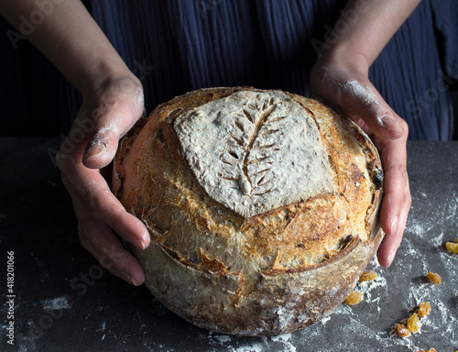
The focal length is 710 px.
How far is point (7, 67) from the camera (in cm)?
82.8
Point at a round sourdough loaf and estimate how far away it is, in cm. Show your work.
Pixel: (251, 206)
Opposite edges: (119, 148), (368, 259)
Apparent size = √((368 - 119)² + (259 - 148)²) = 273 px
True size ≈ 22.5 cm
Distance = focal length · true size / apparent size = 710 · 22.5 / 273 = 58.5 cm
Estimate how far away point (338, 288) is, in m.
0.59
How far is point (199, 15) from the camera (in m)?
0.72
